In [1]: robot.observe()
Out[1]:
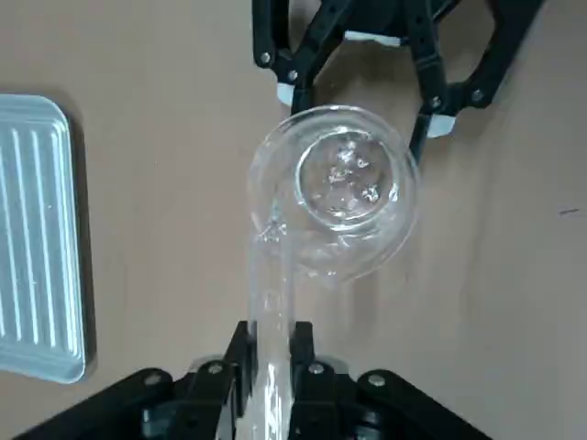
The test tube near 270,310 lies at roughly 14.2 centimetres from the camera.
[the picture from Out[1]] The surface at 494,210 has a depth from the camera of 23.6 centimetres.
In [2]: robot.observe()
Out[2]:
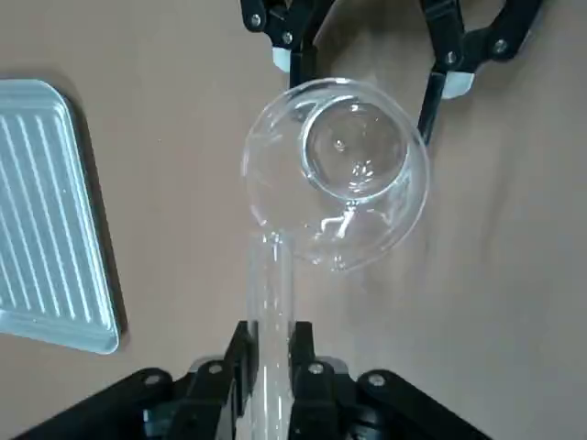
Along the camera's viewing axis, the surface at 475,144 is 21.5 centimetres out.
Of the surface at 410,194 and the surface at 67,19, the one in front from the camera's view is the surface at 410,194.
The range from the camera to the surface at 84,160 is 29.5 centimetres.
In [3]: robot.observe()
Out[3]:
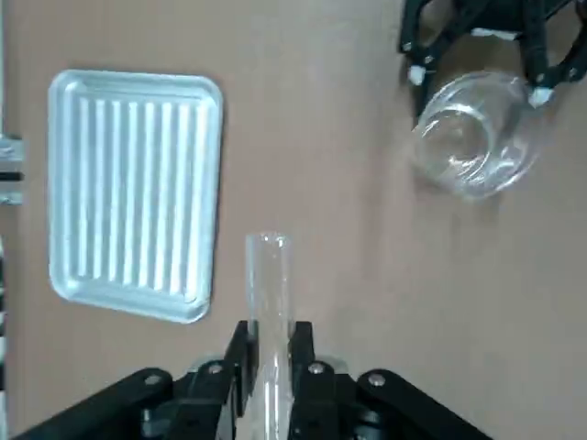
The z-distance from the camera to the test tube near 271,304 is 13.3 centimetres.
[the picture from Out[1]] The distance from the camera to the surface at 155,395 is 10.0 centimetres.
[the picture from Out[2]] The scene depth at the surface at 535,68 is 19.4 centimetres.
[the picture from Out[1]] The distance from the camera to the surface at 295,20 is 23.8 centimetres.
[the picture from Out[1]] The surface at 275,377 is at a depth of 14.1 centimetres.
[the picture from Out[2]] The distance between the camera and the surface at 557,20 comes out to 18.5 centimetres.
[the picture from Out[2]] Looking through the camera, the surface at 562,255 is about 22.3 centimetres away.
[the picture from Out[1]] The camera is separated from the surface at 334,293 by 27.2 centimetres.
